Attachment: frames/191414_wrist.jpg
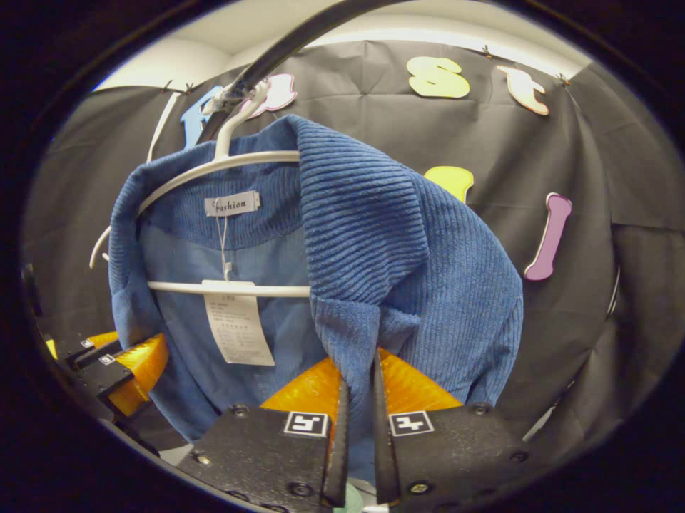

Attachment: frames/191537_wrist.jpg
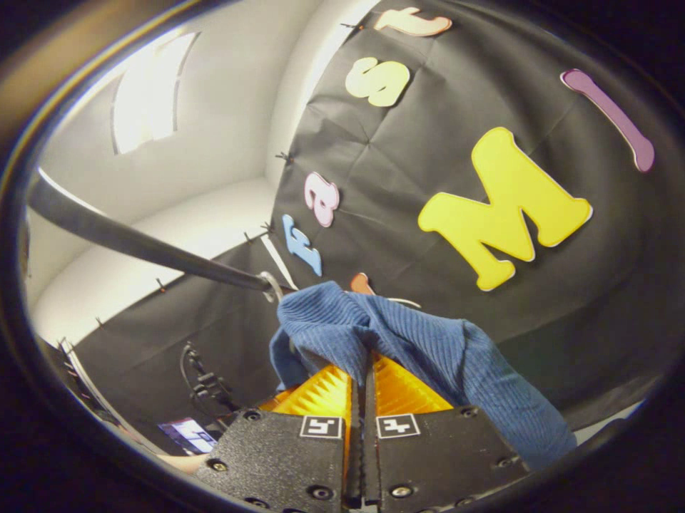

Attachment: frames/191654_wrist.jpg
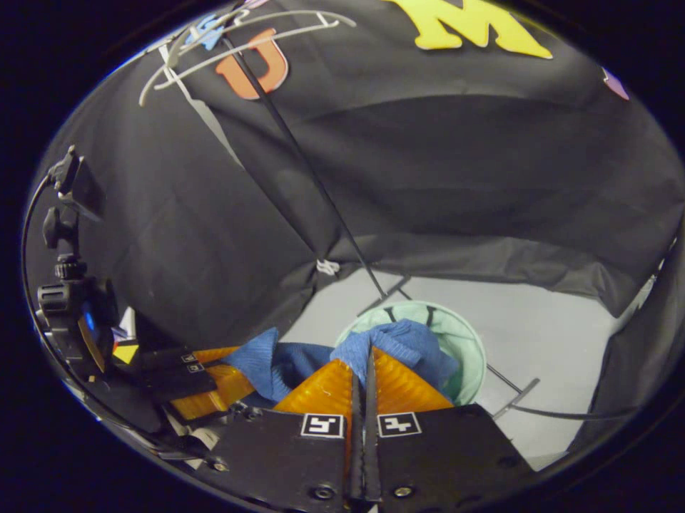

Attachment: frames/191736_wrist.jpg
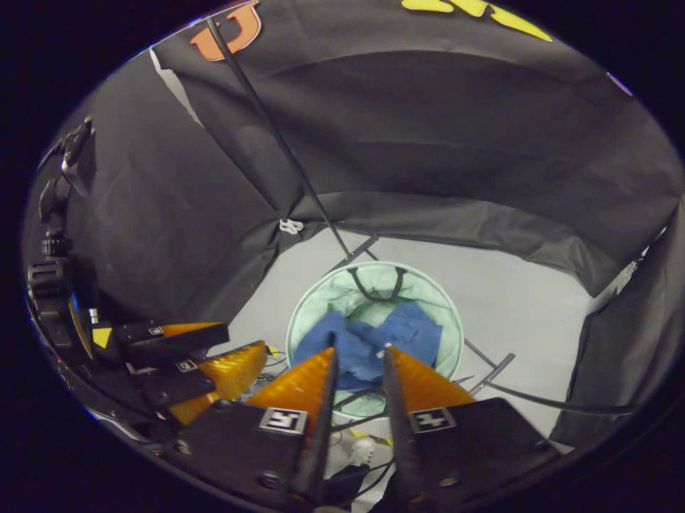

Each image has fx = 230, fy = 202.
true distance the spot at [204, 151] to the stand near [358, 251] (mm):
816
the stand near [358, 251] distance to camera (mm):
874
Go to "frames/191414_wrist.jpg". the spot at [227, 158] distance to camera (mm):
132
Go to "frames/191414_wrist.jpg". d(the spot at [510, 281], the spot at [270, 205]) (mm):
165
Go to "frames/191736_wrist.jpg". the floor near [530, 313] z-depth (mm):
507
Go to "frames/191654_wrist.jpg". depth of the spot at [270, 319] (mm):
1169
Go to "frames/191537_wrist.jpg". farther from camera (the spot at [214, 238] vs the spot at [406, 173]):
spot at [214, 238]
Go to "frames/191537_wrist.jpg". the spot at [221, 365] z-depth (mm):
1056
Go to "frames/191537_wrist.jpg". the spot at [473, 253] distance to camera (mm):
479
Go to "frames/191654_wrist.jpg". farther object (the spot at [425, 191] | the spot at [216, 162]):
spot at [216, 162]
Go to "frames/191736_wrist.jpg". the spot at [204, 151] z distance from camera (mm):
734
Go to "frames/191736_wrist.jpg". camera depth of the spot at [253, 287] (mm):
1074
